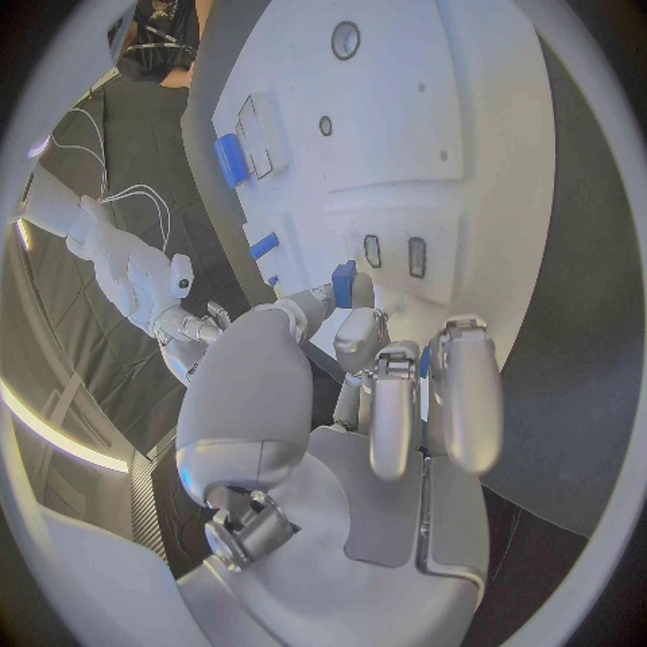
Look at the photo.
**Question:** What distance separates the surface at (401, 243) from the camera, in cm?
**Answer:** 11.4 centimetres

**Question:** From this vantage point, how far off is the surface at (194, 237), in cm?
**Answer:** 82.7 centimetres

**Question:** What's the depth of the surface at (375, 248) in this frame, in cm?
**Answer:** 13.0 centimetres

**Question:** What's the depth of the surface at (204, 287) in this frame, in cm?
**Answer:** 98.8 centimetres

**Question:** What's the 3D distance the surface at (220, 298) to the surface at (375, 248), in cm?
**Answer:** 124.4 centimetres

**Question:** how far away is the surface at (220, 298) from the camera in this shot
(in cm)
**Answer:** 110.7 centimetres

